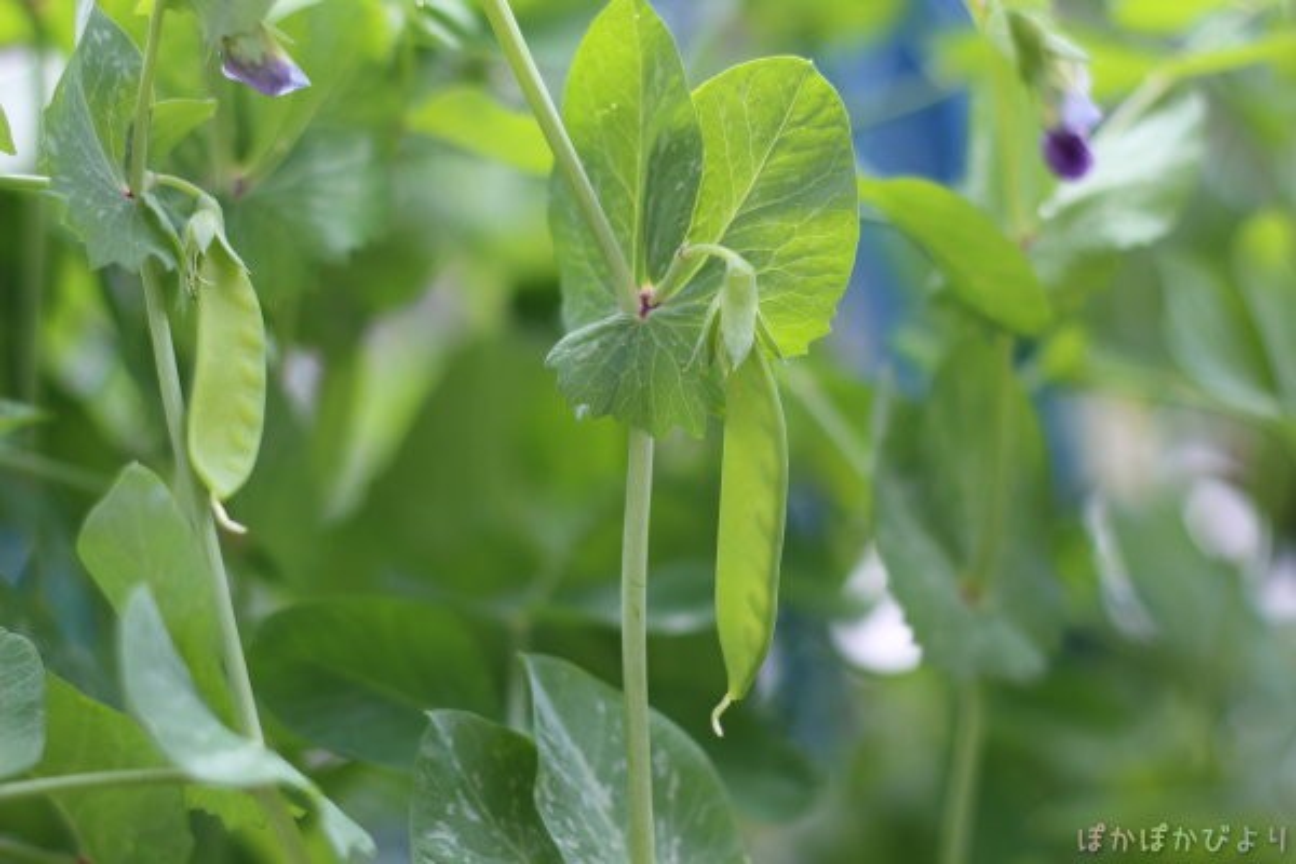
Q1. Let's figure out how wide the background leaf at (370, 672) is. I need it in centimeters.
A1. 3.4 centimeters

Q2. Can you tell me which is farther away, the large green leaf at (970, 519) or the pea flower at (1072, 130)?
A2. the large green leaf

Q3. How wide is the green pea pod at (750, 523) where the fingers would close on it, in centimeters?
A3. 1.1 centimeters

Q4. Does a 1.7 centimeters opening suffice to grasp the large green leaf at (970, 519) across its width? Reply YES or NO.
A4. NO

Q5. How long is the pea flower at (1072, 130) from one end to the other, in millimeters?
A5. 22 millimeters

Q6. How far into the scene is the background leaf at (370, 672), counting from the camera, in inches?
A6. 20.8 inches

